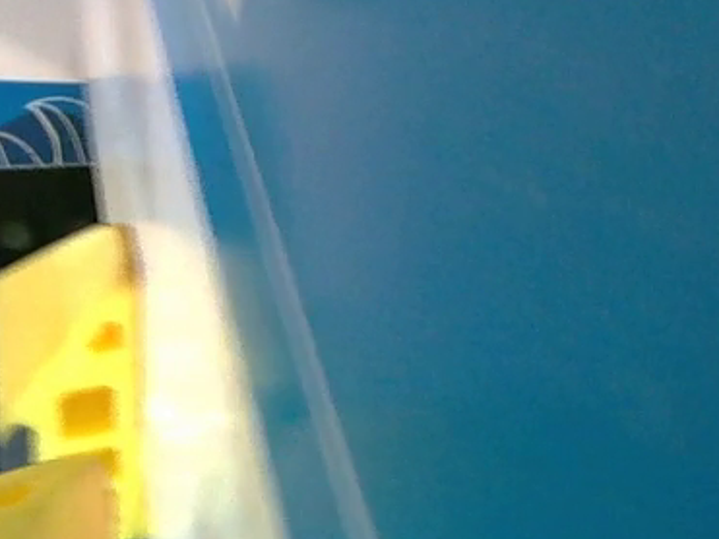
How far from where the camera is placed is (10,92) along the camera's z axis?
69.5 cm

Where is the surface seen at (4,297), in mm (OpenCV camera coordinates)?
(-65, 5, 140)

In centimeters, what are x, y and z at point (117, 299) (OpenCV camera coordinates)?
(-4.1, 0.5, 13.0)

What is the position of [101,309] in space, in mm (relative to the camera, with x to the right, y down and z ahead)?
(-44, 7, 129)

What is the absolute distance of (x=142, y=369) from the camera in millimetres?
140

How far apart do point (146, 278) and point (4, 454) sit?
0.039 meters

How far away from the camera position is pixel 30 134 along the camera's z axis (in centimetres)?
69.9

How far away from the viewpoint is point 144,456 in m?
0.145

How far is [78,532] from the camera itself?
0.267 feet

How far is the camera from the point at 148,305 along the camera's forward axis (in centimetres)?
13.6

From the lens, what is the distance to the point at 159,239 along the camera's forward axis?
0.130 meters

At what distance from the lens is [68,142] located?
0.702 m

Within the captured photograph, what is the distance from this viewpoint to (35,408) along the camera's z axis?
0.131 metres
